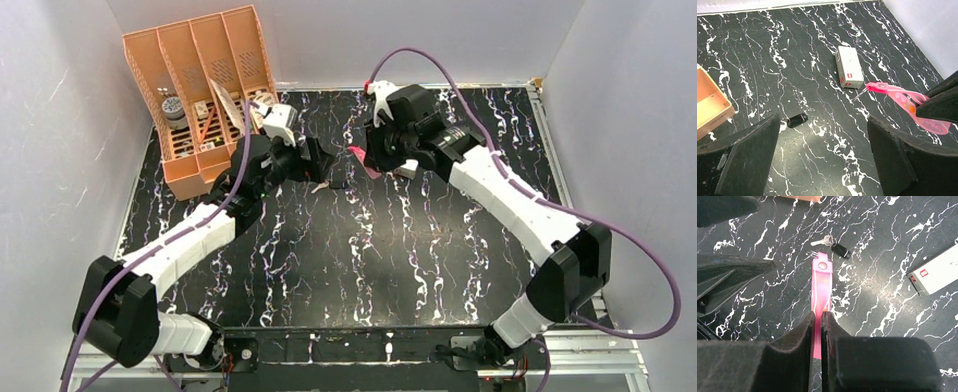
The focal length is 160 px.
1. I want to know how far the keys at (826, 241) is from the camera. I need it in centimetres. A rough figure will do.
36
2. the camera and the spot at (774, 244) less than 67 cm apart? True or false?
true
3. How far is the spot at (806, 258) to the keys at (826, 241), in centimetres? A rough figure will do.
6
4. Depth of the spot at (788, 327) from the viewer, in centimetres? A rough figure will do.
39
